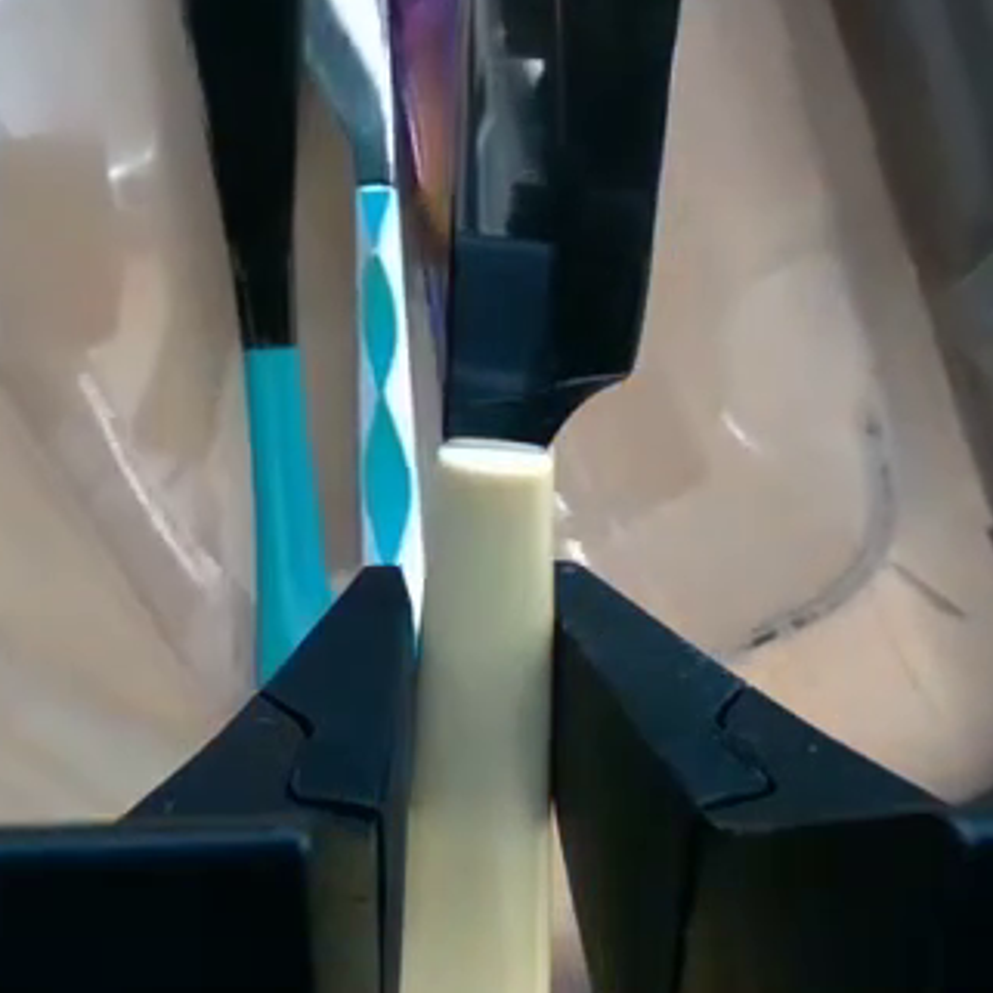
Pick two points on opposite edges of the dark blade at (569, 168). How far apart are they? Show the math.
Physical span ≈ 2.0 cm
Edges: (462, 164), (657, 172)
Span in pixels = √((657 - 462)² + (172 - 164)²) = 195 px
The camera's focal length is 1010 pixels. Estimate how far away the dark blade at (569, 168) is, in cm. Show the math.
Depth = focal length · physical span / span in pixels = 1010 · 2.0 / 195 = 10.4 cm
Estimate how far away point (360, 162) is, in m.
0.162
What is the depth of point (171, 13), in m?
0.157
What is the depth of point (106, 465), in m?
0.182
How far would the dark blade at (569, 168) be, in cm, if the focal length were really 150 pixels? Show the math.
Depth = focal length · physical span / span in pixels = 150 · 2.0 / 195 = 1.5 cm
